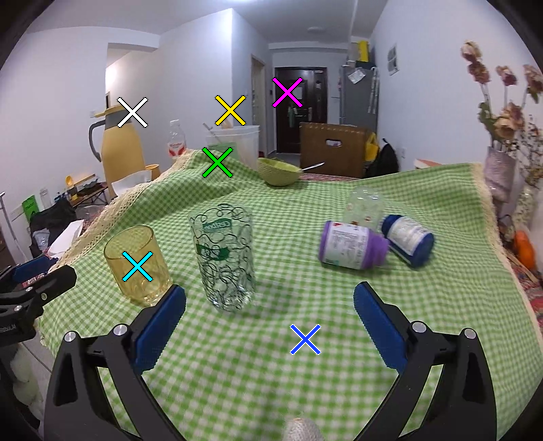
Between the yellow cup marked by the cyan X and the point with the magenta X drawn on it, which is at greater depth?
The point with the magenta X drawn on it.
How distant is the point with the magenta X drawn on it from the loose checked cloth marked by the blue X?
4970 millimetres.
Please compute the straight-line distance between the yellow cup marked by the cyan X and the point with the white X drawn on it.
524 millimetres.
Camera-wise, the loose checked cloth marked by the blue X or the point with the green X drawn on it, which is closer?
The loose checked cloth marked by the blue X.
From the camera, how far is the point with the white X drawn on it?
455 millimetres.
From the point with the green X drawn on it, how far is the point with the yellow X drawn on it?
2319 millimetres.
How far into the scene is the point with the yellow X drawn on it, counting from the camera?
2465 millimetres.
